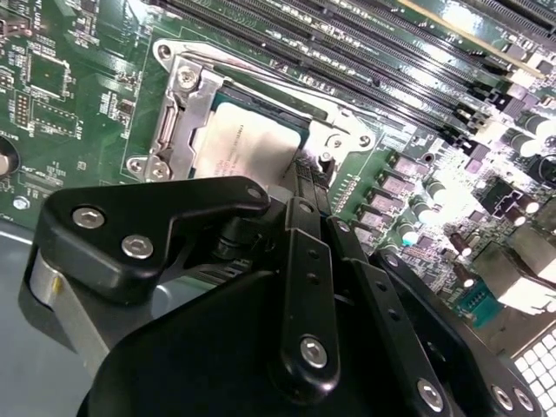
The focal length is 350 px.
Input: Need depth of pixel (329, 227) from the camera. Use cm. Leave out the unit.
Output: 12.0
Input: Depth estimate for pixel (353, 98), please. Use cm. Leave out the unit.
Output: 14.7
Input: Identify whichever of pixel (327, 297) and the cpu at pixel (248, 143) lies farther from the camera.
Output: cpu at pixel (248, 143)
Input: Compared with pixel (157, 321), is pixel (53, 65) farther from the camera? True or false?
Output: True
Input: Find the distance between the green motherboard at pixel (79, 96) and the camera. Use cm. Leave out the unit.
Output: 15.2
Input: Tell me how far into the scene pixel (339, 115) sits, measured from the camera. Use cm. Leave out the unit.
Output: 15.1
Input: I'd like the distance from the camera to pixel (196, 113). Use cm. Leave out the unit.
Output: 14.7
